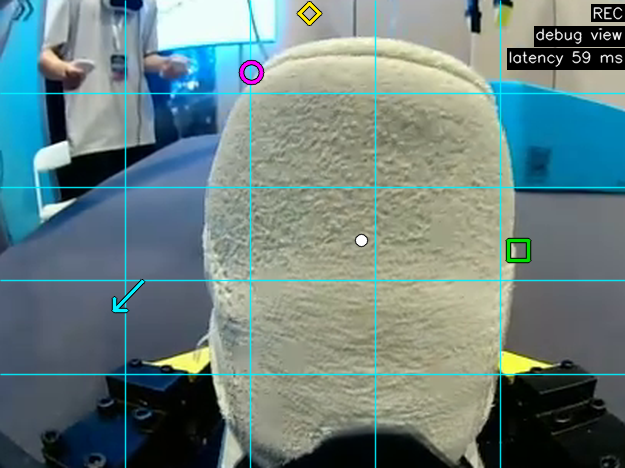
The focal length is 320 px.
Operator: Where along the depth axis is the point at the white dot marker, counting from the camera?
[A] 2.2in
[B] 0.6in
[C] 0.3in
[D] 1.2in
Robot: [A] 2.2in
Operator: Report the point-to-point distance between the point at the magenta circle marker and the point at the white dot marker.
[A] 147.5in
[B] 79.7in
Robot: [B] 79.7in
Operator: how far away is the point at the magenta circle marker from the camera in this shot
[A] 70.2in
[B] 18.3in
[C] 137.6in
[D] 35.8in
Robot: [A] 70.2in
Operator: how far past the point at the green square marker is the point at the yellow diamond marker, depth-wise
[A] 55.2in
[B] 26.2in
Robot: [A] 55.2in
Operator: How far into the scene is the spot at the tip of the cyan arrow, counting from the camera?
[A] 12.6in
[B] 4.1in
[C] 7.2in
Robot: [C] 7.2in
